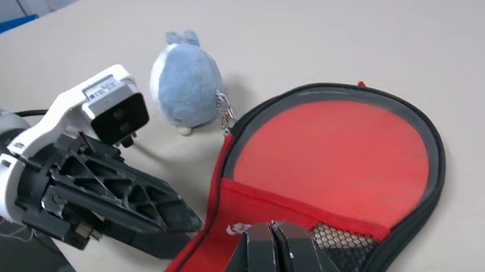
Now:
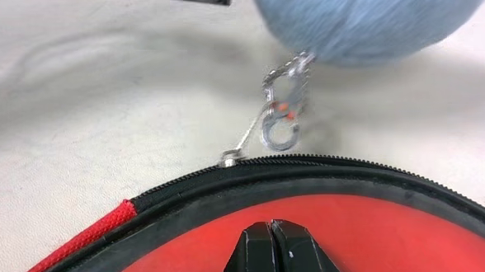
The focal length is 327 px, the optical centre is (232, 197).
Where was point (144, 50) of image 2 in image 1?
hidden
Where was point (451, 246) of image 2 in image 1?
[250, 172]
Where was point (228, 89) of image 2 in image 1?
[148, 138]
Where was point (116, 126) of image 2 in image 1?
hidden
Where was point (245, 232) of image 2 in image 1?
on the gripper
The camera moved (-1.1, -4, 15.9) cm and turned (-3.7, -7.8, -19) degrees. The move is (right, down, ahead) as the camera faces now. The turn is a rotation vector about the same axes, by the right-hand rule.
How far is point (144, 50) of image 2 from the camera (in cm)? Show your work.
In image 1: hidden, so can't triangulate
Depth ≈ 19.4 cm
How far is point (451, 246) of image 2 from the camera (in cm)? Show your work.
In image 1: (250, 172)
Lens distortion: small
Corrected for the turn = (250, 172) rotated by (3.7, 7.8, 19) degrees = (306, 165)
Parallax in x = 306 - 451 = -145 px
Pixels from centre = 306 - 232 = 74 px
Depth = (focal length * move right - pixels from centre * move ahead) / parallax = (327 * (-1.1) - 74 * 15.9) / (-145) = (-359.7 - 1176.6) / (-145) = -1536.3 / (-145) = 10.6 cm
